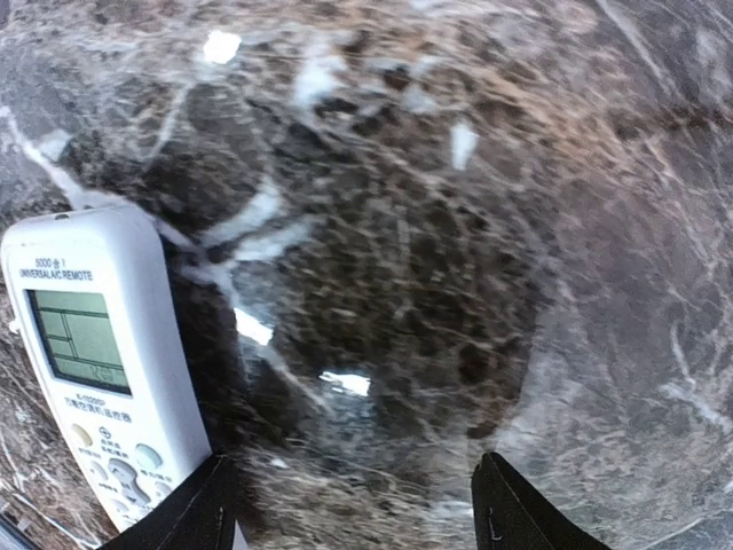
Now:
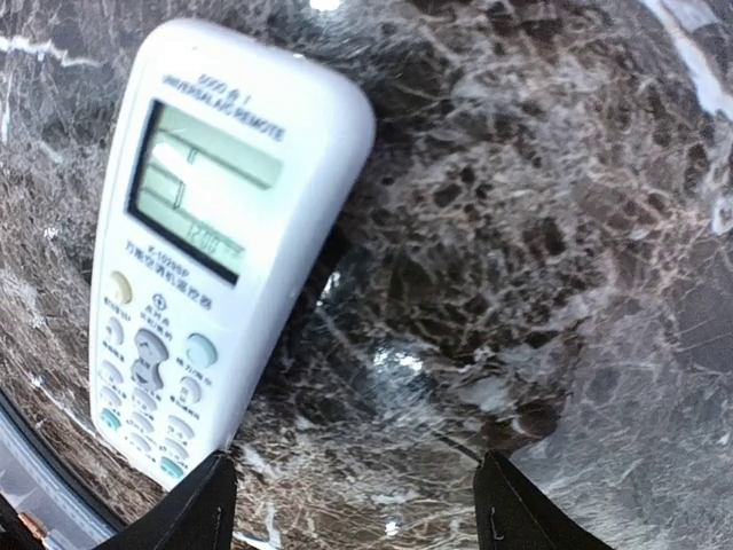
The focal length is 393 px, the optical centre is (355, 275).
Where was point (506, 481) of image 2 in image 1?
on the gripper
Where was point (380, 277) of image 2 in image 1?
[18, 357]
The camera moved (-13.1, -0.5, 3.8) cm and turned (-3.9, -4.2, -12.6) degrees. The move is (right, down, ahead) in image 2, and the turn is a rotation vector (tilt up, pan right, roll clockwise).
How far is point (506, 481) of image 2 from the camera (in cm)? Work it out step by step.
Match in image 1: it moves with the camera, so can't triangulate
Estimated depth: about 8.1 cm
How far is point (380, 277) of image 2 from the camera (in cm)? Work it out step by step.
Match in image 1: (18, 357)
Lens distortion: too large to triangulate
Estimated depth: about 8.4 cm
